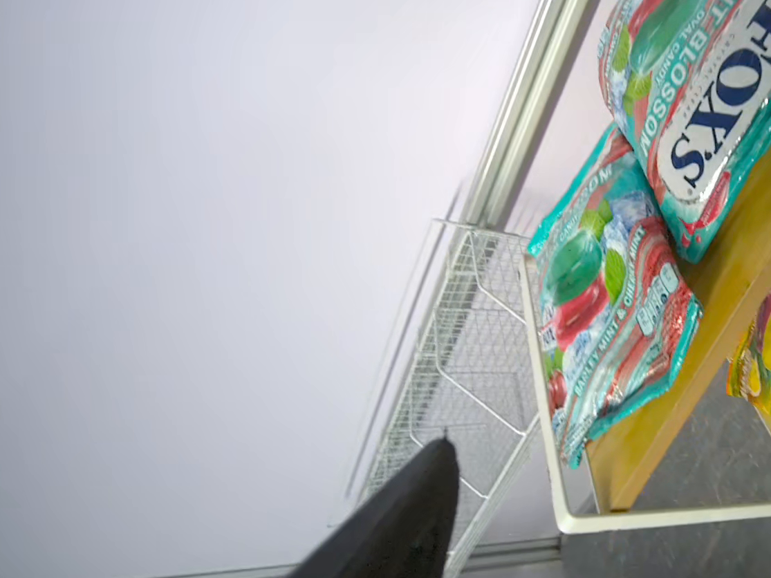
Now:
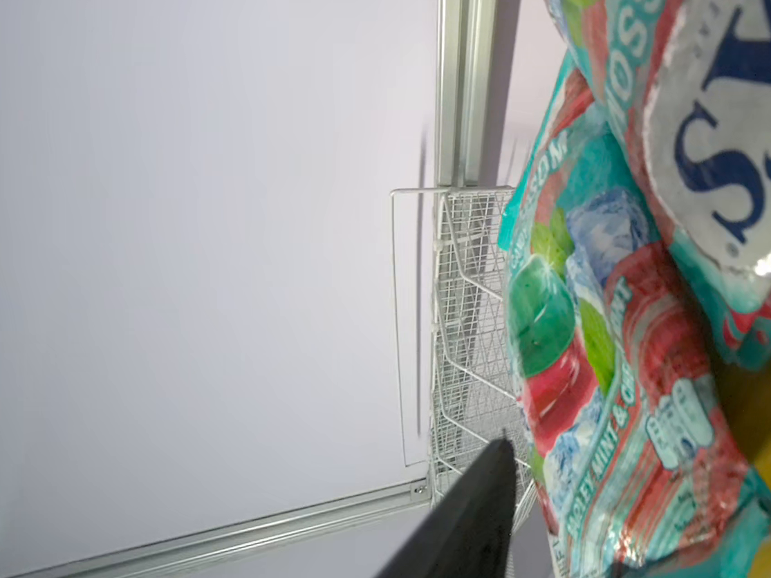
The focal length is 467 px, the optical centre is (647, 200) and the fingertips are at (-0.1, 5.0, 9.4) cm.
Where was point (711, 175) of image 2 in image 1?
[685, 161]
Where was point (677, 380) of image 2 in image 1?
[661, 269]
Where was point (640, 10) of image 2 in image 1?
[664, 100]
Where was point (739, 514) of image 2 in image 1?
[685, 325]
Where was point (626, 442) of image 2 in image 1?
[623, 327]
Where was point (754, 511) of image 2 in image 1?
[694, 315]
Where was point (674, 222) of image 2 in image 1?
[666, 186]
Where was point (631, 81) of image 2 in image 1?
[656, 127]
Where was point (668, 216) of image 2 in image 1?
[664, 183]
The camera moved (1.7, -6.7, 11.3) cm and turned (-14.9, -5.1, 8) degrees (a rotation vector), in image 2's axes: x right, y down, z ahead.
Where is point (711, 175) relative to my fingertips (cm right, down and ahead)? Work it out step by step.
In image 1: (685, 161)
Lens distortion: small
Without the rotation = (685, 161) rotated by (14.9, 5.1, -8) degrees = (716, 24)
Shift in y = 24 − 175 = -151 px
Pixels from centre = 24 − 200 = -176 px
Depth = (focal length × move down − pixels from centre × move ahead) / shift = (467 × (-6.7) − (-176) × 11.3) / (-151) = (-3128.9 − (-1988.8)) / (-151) = -1140.1 / (-151) = 7.6 cm
Right of the camera = (x − centre x) × depth / focal length = (711 − 647) × 7.6 / 467 = 1.0 cm
Down from the camera = (y − centre y) × depth / focal length = (175 − 200) × 7.6 / 467 = -0.4 cm
From the fingertips = (right, down, depth) − fingertips = (1.0, -0.4, 7.6) − (-0.1, 5.0, 9.4) = (1.1, -5.4, -1.8) cm
Is that point where the fingertips would close? no
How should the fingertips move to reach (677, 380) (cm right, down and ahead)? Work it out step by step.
In image 1: (661, 269)
Lens distortion: small
Without the rotation = (661, 269) rotated by (14.9, 5.1, -8) degrees = (704, 142)
Shift in y = 142 − 380 = -238 px
Pixels from centre = 142 − 200 = -58 px
Depth = (focal length × move down − pixels from centre × move ahead) / shift = (467 × (-6.7) − (-58) × 11.3) / (-238) = (-3128.9 − (-655.4)) / (-238) = -2473.5 / (-238) = 10.4 cm
Right of the camera ≈ 0.7 cm
Down from the camera ≈ 3.8 cm
From the fingertips = (right, down, depth) − fingertips = (0.7, 3.8, 10.4) − (-0.1, 5.0, 9.4) = (0.8, -1.2, 1.0) cm
Is that point where the fingertips would close? maybe
